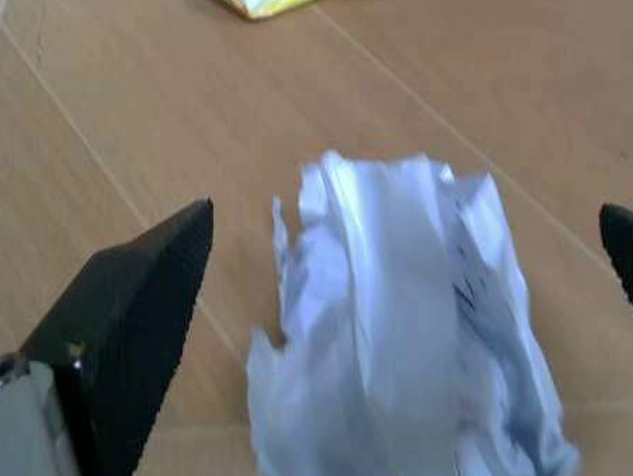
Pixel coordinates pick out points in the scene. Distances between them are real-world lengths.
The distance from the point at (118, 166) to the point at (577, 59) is 26.2 cm.
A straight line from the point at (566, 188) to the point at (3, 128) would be 31.6 cm long.
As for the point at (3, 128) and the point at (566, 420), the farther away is the point at (3, 128).
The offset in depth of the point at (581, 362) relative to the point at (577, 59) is -5.0 cm.
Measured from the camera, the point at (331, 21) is 27.1 cm away.
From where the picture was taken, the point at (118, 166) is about 25.7 cm away.
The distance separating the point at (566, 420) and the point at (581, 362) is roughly 2.1 cm.
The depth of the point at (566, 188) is 21.7 cm.
